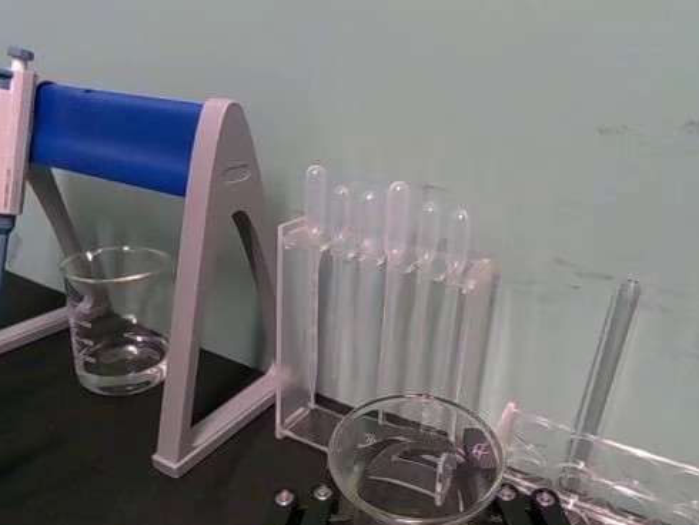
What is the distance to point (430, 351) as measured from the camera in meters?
0.46

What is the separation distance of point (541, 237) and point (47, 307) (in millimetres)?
583

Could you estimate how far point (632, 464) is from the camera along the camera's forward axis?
15.22 inches

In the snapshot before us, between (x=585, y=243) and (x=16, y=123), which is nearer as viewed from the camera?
(x=585, y=243)

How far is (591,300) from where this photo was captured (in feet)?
1.25

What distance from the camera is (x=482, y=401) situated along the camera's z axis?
0.45 meters

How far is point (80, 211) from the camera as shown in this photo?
678 mm

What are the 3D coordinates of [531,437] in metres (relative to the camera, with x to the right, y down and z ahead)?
(0.141, 0.135, 0.423)

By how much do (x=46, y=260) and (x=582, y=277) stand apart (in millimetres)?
648

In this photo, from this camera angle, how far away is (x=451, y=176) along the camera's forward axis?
16.19 inches

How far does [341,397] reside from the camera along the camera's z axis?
0.53 metres

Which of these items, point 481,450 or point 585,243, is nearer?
point 481,450

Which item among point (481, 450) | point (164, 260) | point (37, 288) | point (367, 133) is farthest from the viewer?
point (37, 288)

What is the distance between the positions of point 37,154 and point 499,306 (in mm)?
408

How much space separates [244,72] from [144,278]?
0.20m

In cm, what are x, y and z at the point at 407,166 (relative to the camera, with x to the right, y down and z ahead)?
(4.5, -7.3, 42.9)

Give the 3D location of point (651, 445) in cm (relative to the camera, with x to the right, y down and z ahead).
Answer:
(21.6, 13.2, 38.5)

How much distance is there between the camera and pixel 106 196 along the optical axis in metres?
0.65

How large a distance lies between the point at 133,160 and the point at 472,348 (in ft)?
0.97

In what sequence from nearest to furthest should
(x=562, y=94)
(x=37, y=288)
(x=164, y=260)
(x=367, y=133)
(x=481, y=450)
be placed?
(x=481, y=450) → (x=562, y=94) → (x=367, y=133) → (x=164, y=260) → (x=37, y=288)

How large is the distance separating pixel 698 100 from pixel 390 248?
0.21 metres

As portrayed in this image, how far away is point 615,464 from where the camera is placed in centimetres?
39.2

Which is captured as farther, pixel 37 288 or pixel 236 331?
pixel 37 288
